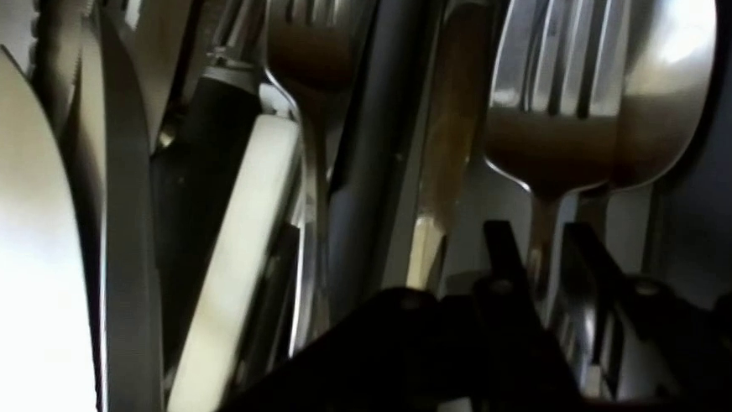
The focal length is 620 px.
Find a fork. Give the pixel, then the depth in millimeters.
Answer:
[555,145], 178 millimeters

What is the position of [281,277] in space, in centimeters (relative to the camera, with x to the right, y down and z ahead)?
(-2.5, 2.1, 18.7)

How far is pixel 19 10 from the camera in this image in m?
0.186

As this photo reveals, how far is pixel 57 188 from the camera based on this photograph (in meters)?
0.175

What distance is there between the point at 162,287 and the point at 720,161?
16.7 centimetres

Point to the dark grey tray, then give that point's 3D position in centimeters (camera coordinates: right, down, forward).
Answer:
[731, 169], at (10.6, -1.0, 16.9)

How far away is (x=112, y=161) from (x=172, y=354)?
0.057 meters

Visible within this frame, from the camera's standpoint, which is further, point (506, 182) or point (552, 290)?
point (506, 182)

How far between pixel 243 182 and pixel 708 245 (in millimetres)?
140

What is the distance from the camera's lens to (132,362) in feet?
0.565

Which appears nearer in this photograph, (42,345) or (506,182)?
(42,345)

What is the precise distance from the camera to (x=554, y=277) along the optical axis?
0.173m

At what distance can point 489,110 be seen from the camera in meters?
0.183

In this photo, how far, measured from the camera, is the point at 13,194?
176mm

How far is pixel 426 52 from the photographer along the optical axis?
0.667 ft

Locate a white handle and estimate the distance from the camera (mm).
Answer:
(236,271), 186 mm

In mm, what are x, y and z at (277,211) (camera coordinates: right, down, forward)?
(-26, 1, 189)

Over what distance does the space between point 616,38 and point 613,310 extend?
0.092 meters

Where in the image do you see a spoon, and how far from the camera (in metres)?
[672,61], 0.178 metres

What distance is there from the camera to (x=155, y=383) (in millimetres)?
176
